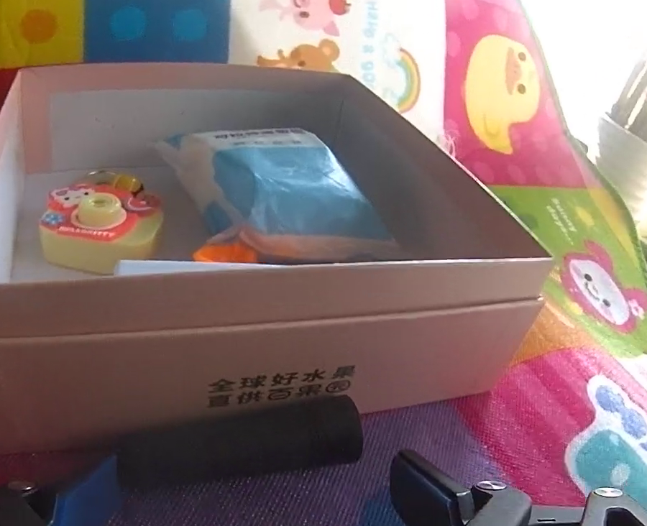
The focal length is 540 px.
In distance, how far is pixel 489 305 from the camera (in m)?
0.181

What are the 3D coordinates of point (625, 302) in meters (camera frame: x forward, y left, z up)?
(0.437, -0.278, -0.028)

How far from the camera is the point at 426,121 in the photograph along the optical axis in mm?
449

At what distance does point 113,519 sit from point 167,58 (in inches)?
11.30

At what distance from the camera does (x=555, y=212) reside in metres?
0.484

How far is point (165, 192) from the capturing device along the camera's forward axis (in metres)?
0.270

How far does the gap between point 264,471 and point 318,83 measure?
0.765ft

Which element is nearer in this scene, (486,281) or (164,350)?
(164,350)

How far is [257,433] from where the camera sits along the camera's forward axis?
160 millimetres

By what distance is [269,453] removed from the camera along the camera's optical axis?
15.9 centimetres

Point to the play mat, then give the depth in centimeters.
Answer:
(502, 428), 20.3 centimeters

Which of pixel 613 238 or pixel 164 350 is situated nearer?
pixel 164 350

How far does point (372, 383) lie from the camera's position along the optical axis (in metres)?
0.182

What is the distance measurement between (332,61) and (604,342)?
11.47 inches

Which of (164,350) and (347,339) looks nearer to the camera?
(164,350)

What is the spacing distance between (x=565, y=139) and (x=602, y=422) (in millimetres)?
421

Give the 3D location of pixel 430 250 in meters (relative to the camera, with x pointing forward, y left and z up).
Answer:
(0.247, -0.050, 0.006)

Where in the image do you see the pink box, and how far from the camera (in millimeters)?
(244, 348), 150 millimeters

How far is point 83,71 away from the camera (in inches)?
10.21
